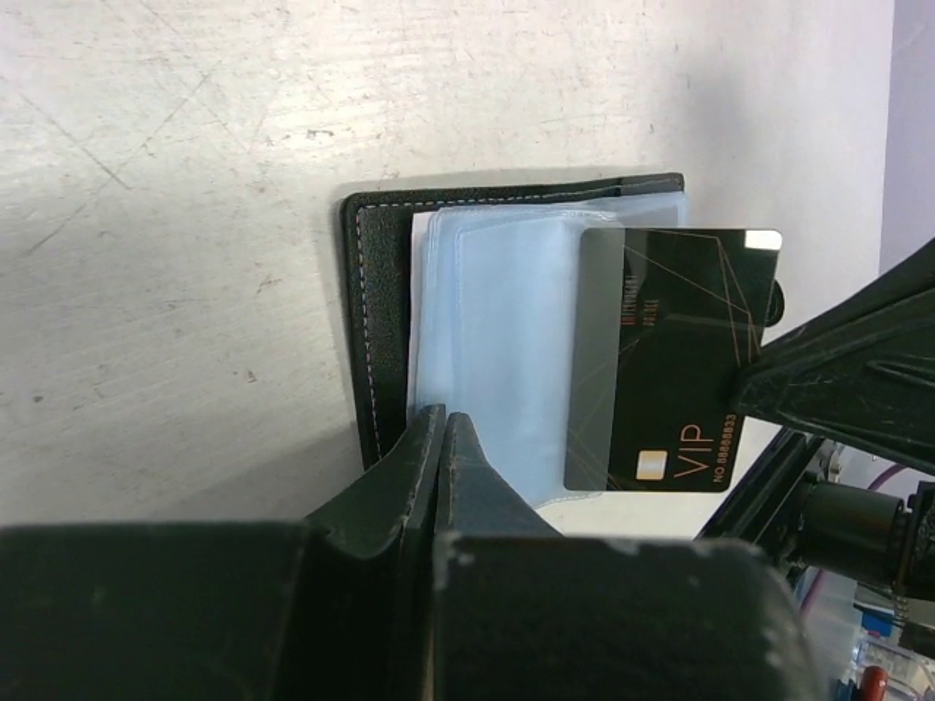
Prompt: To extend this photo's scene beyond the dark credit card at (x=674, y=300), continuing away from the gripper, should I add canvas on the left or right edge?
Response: Right.

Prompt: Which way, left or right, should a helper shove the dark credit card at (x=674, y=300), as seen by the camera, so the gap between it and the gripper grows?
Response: Right.

